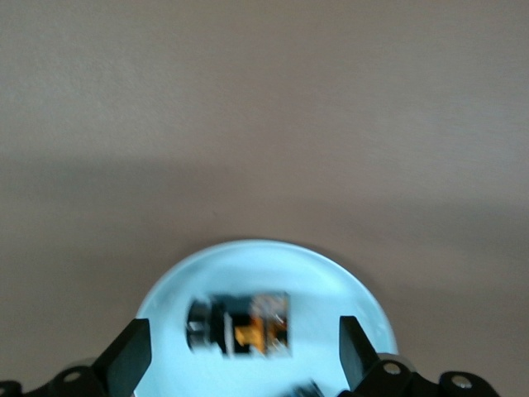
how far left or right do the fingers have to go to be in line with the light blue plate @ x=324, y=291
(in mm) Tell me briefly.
It comes to 51 millimeters to the right.
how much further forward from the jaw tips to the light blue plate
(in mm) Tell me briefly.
Estimated 63 millimeters.
